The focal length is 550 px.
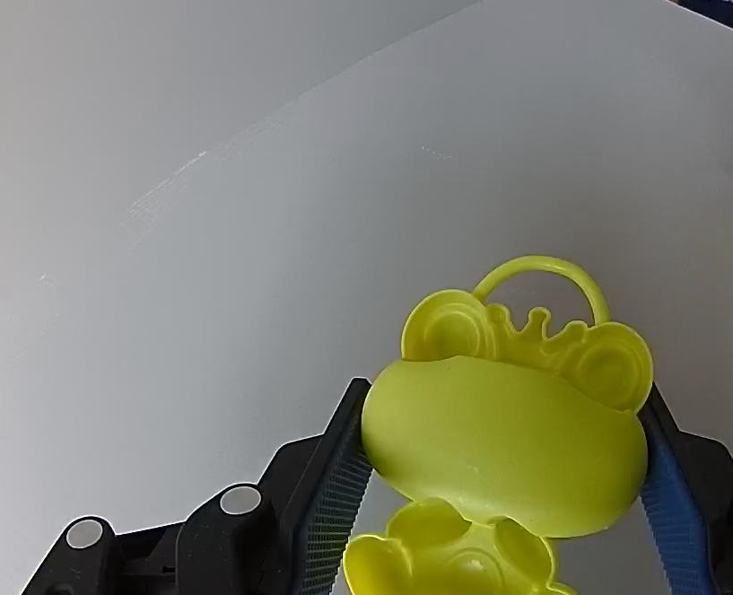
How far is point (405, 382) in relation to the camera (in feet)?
0.336

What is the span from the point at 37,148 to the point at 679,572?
225mm

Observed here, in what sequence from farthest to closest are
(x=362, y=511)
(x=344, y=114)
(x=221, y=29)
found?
(x=344, y=114)
(x=221, y=29)
(x=362, y=511)

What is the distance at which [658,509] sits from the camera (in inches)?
3.39

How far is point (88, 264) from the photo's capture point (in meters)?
0.204

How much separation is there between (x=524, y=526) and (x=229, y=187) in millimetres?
178

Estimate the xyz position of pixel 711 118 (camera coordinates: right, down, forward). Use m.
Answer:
(0.166, -0.090, 0.224)

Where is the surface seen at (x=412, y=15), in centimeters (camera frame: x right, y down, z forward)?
(1.9, -15.4, 27.8)

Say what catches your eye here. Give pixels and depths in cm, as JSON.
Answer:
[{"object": "lime-green frog-shaped plastic toy", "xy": [502, 442], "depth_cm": 9.1}]

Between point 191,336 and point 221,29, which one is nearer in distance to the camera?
point 191,336

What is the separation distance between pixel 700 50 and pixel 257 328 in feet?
0.963

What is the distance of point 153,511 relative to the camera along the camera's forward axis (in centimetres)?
14.5

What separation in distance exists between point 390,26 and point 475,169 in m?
0.116

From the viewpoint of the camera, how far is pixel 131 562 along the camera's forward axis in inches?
3.09

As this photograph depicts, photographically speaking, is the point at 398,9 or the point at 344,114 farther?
the point at 398,9

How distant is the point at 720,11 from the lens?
0.405 meters

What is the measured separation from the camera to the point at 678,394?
0.146m

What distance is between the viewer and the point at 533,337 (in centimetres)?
10.3
